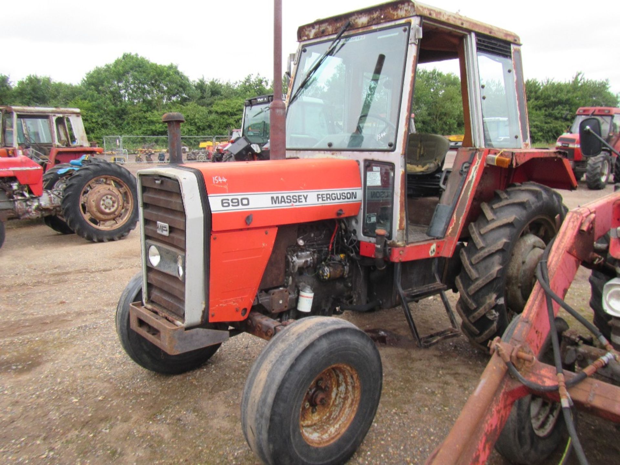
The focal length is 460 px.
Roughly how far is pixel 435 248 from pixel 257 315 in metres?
1.43

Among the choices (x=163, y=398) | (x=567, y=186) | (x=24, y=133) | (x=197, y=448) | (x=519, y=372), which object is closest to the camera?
(x=519, y=372)

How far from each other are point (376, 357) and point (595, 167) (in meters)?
13.7

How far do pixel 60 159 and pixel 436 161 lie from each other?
30.5 ft

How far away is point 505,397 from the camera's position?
6.15ft

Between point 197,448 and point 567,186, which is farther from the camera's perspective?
point 567,186

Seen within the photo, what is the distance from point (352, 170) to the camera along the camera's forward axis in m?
3.15

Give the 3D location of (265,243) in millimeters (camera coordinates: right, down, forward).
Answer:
(-266, 65, 2727)

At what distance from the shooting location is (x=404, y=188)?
310 cm

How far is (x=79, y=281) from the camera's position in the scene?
5.82m

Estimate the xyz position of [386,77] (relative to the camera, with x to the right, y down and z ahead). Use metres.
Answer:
(0.53, -1.07, 3.15)

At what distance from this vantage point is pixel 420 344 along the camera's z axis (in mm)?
3318

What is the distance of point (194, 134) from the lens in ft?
103

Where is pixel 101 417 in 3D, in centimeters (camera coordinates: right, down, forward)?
(-134, 119, 293)

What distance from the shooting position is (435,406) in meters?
3.02

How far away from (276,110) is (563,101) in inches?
1207

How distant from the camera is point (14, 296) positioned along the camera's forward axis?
17.3 feet

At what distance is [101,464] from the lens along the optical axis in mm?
2504

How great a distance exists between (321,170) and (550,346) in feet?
5.55

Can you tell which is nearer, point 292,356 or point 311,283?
point 292,356

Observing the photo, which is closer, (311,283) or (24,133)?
(311,283)

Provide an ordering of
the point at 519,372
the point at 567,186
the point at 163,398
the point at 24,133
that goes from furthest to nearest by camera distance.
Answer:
the point at 24,133 > the point at 567,186 > the point at 163,398 > the point at 519,372

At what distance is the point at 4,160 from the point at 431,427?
8.21 m
